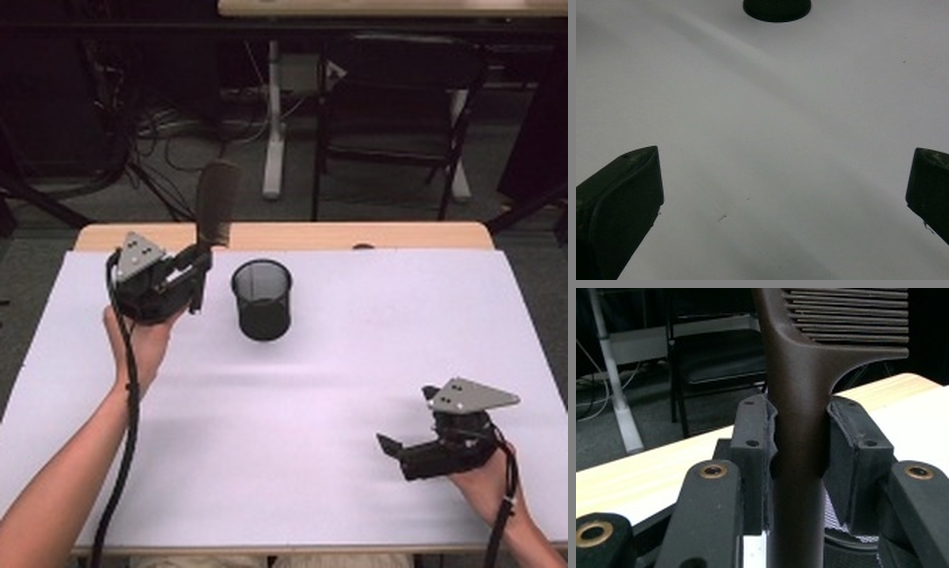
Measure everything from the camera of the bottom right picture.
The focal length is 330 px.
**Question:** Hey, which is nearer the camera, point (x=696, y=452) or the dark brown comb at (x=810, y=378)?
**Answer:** the dark brown comb at (x=810, y=378)

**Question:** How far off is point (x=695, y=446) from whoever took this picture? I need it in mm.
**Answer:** about 426 mm

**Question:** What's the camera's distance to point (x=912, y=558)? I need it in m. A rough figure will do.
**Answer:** about 0.07 m

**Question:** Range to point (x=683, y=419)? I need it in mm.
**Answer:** about 1166 mm

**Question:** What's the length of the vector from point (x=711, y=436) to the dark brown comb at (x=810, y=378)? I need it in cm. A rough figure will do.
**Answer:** about 36 cm

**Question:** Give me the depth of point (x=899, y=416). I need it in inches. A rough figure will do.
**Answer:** about 18 in

